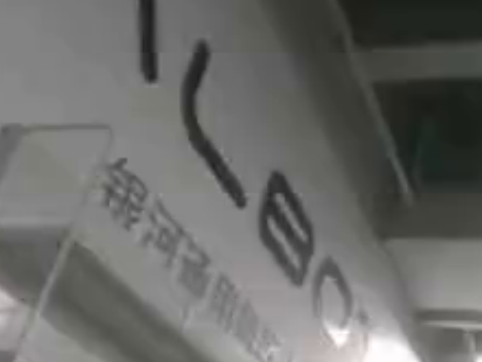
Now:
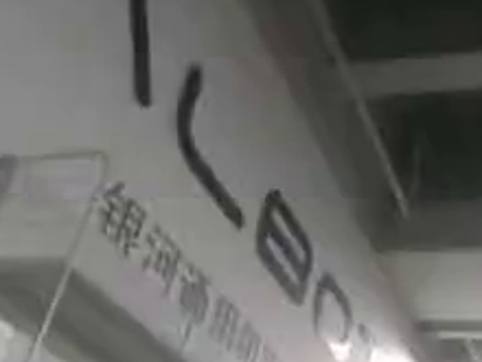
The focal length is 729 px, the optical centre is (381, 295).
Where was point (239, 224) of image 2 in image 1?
[242, 204]
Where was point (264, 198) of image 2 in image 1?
[267, 179]
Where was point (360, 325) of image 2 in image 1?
[359, 311]
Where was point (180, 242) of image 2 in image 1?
[182, 219]
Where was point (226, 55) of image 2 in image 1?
[234, 35]
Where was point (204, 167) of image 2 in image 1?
[208, 145]
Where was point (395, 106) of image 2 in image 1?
[402, 92]
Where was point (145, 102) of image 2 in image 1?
[151, 77]
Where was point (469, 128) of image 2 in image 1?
[476, 117]
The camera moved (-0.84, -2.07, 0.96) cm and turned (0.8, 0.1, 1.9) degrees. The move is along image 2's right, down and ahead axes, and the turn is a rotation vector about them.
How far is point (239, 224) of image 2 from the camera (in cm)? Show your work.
Match in image 1: (242, 204)
Lens distortion: small
Corrected for the turn = (242, 204) rotated by (-0.8, -0.1, -1.9) degrees = (238, 219)
Parallax in y = 219 - 224 = -5 px, too small to triangulate
Depth by eye ≈ 335.3 cm
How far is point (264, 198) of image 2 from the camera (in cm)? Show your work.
Match in image 1: (267, 179)
Lens distortion: small
Corrected for the turn = (267, 179) rotated by (-0.8, -0.1, -1.9) degrees = (262, 193)
Parallax in y = 193 - 198 = -5 px, too small to triangulate
Depth by eye ≈ 361.5 cm
